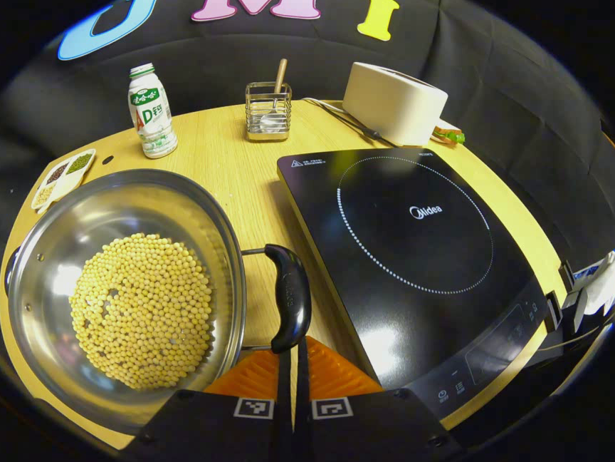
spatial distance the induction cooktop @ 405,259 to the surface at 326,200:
9.5 centimeters.
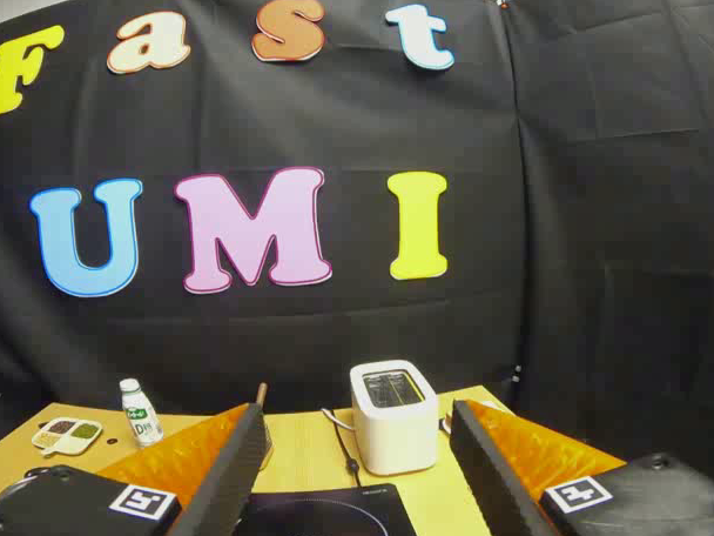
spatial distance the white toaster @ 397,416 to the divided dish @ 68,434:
74.0 centimeters.
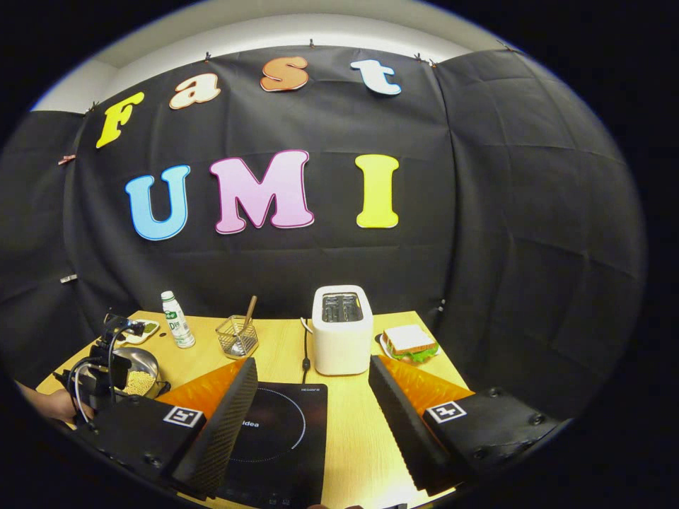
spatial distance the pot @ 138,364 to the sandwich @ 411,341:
71.9 centimeters.
